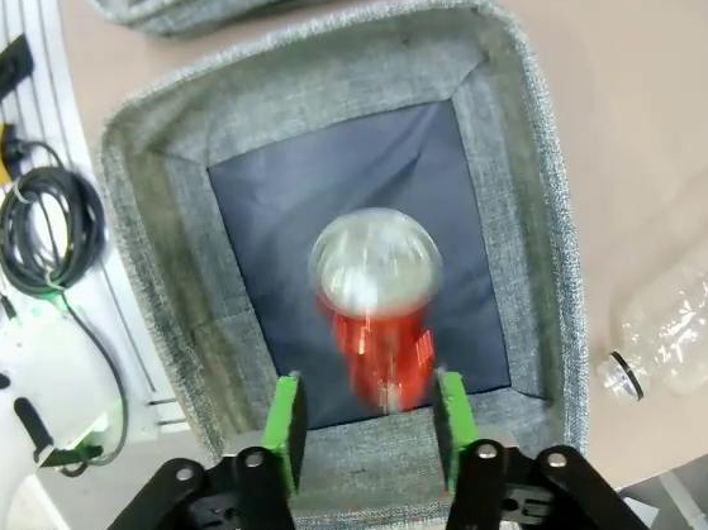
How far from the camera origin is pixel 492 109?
256 mm

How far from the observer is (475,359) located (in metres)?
0.31

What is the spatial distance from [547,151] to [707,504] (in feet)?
6.70

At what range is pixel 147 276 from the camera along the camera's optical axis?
0.23 metres

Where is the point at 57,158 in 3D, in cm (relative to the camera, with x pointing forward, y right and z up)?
(43.0, -33.0, 12.2)

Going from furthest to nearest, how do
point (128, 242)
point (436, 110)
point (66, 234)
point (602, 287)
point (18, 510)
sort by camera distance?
1. point (18, 510)
2. point (66, 234)
3. point (602, 287)
4. point (436, 110)
5. point (128, 242)

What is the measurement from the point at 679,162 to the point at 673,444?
0.844 ft

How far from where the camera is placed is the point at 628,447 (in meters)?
0.33

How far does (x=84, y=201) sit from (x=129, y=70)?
0.736 ft

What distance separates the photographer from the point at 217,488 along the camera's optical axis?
0.318 ft

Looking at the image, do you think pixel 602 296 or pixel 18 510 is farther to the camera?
pixel 18 510

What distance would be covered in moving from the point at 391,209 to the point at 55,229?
0.39 meters

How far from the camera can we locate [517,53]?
18.6 centimetres

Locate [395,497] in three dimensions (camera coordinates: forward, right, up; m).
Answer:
(0.269, 0.027, -0.150)

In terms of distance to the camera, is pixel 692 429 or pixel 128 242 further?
pixel 692 429

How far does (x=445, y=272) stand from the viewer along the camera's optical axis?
294 millimetres

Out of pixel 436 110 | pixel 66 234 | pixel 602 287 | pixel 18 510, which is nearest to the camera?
pixel 436 110

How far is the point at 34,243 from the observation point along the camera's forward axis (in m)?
0.44

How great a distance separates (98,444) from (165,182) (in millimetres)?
417

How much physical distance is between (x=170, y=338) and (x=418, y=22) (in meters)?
0.21

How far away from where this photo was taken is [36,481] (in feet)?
1.66

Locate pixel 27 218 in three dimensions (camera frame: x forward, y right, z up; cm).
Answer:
(43.6, -37.7, 5.8)

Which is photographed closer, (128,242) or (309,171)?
(128,242)
